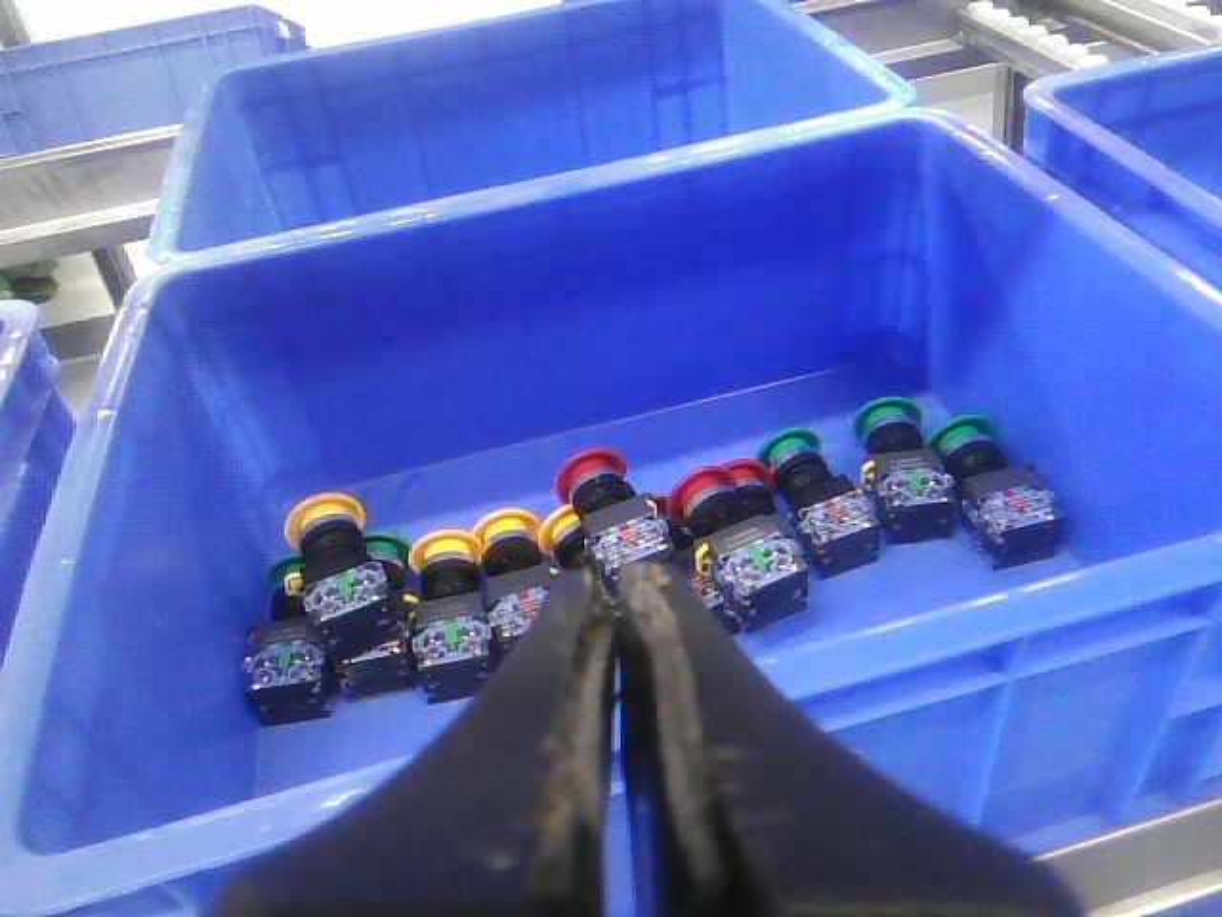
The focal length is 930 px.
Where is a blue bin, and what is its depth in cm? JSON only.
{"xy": [379, 125], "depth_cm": 75.5}
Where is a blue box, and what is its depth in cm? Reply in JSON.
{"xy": [90, 86], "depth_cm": 133.1}
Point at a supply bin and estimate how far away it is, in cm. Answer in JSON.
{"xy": [35, 421], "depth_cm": 42.5}
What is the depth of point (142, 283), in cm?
45.4
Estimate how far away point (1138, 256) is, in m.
0.374
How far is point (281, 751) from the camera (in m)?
0.427
